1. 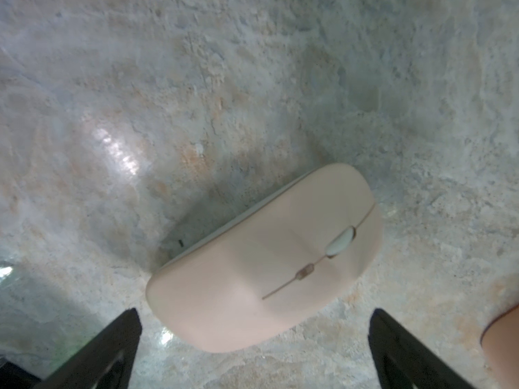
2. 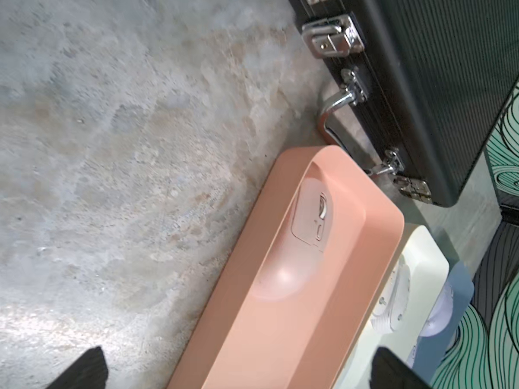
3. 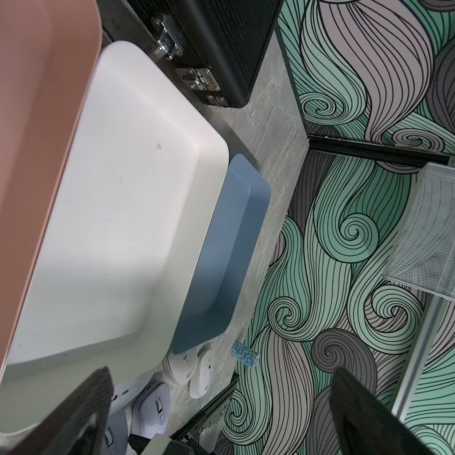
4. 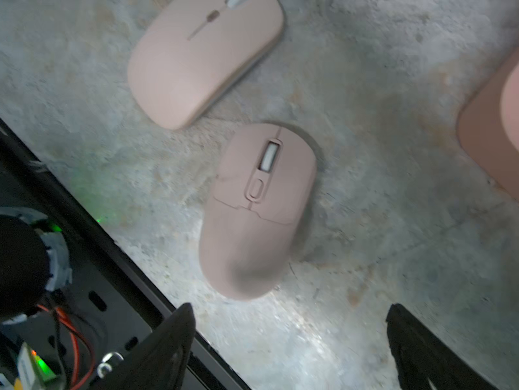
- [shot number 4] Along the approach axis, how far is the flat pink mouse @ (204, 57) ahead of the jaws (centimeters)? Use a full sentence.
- The gripper's remaining advance to be level with the flat pink mouse @ (204, 57) is 9.3 cm.
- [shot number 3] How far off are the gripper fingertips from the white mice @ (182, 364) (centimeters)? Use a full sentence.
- Measured from the fingertips, the white mice @ (182, 364) is 35.4 cm away.
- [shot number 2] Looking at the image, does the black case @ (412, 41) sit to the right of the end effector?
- yes
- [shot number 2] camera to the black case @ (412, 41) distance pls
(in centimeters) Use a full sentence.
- The scene depth at the black case @ (412, 41) is 20.1 cm.
